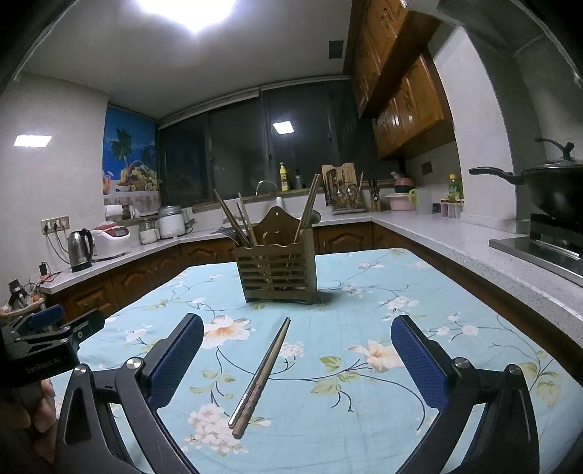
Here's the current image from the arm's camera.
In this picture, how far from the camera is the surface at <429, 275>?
approximately 0.44 meters
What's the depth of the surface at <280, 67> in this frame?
approximately 1.61 meters
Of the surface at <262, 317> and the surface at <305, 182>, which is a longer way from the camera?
the surface at <305, 182>
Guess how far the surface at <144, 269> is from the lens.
approximately 1.20 meters
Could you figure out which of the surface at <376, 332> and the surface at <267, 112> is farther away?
the surface at <267, 112>
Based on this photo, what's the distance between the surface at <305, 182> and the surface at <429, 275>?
approximately 1.76 meters
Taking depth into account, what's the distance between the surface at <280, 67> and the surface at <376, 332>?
approximately 2.30 meters
